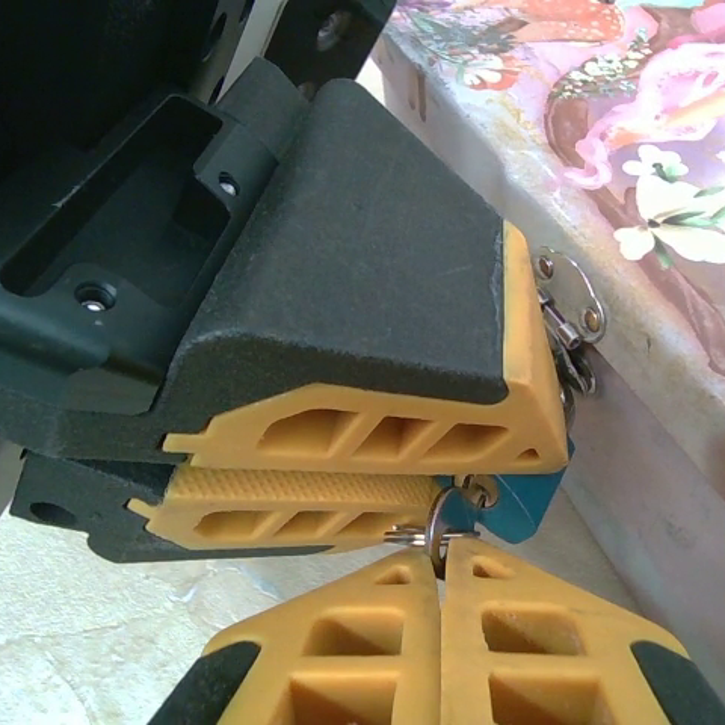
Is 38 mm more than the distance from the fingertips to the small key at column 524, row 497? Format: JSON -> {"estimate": true}
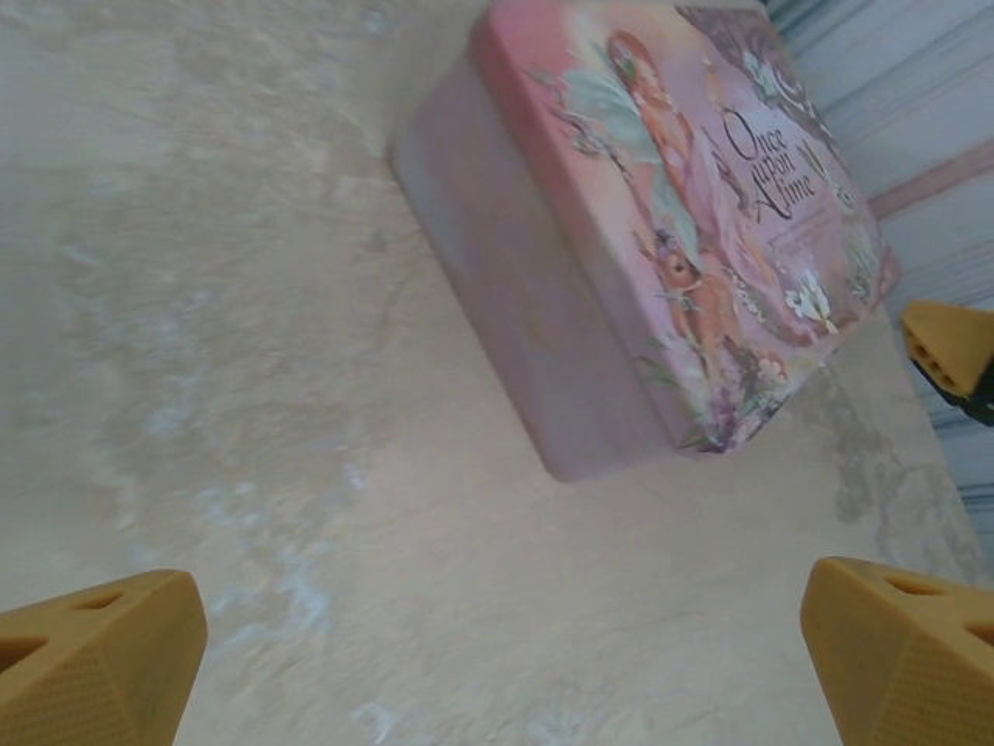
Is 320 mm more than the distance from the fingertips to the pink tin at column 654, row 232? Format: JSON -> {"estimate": true}
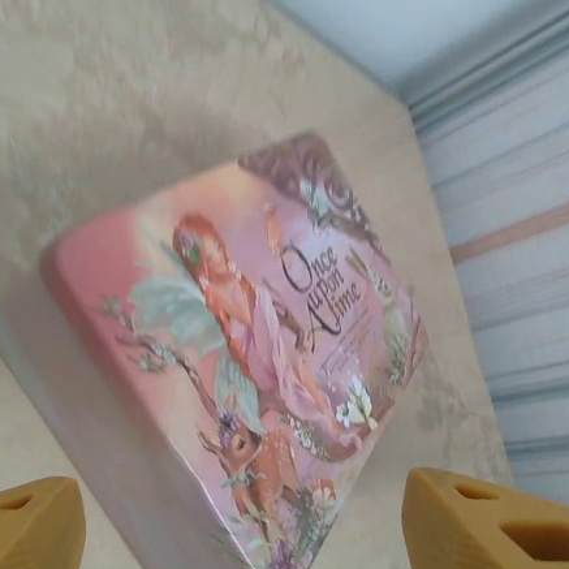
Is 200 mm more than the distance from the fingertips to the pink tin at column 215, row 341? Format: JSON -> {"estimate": true}
